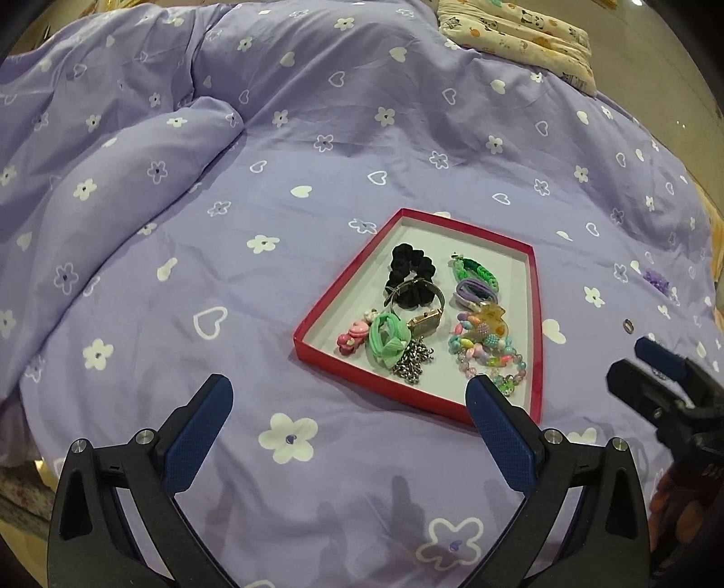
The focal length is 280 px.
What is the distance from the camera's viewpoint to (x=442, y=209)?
1.472 ft

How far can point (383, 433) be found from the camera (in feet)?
0.62

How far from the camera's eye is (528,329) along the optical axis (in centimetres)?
26.0

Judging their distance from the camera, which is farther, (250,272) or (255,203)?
(255,203)

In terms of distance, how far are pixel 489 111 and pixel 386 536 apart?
0.69 meters

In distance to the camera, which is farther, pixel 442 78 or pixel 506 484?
pixel 442 78

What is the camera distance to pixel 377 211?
0.43 m

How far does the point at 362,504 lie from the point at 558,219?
1.881ft

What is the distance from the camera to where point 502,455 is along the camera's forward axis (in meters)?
0.07

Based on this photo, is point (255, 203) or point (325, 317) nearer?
point (325, 317)

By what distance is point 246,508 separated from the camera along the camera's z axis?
5.54 inches

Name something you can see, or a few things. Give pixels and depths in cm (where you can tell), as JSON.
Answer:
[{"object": "ruffled black scrunchie", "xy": [409, 268], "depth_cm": 31.1}, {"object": "shallow red-rimmed tray", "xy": [535, 316], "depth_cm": 25.1}, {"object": "pastel bead bracelet", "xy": [484, 353]}, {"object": "woven green bracelet", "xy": [477, 271]}, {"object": "soft lilac duvet", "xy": [226, 225], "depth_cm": 38.6}, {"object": "mint fabric bow tie", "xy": [385, 337]}]

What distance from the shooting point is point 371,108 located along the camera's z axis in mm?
473

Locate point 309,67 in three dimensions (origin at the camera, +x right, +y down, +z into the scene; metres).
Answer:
(-0.085, -0.496, 0.446)

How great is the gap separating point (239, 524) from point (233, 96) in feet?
2.60

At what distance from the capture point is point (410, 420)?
195mm

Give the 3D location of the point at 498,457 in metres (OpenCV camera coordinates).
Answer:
(0.051, 0.055, 0.074)

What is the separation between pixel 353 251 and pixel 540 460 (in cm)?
32.1
